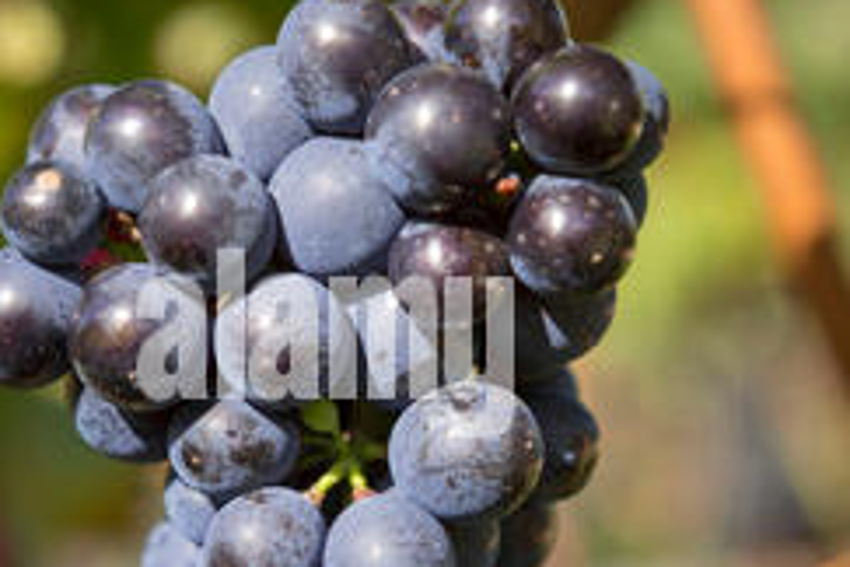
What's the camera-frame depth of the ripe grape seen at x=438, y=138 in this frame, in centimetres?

28.1 centimetres

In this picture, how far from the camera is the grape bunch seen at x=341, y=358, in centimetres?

29.4 centimetres

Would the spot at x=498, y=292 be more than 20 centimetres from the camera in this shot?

Yep

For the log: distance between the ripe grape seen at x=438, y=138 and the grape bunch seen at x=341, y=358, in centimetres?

2.9 centimetres

